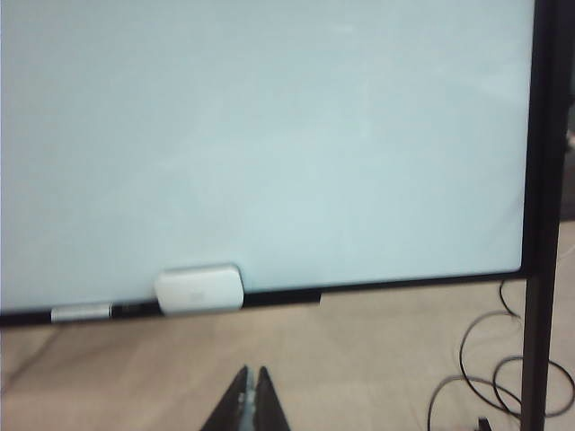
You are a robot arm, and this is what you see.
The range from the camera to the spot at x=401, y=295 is 170.8 centimetres.
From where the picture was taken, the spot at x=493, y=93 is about 47.7 centimetres away.
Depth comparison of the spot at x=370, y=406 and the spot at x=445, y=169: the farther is the spot at x=370, y=406.
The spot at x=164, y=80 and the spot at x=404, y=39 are 29.3 centimetres apart.
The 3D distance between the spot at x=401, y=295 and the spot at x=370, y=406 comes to 57.6 centimetres.
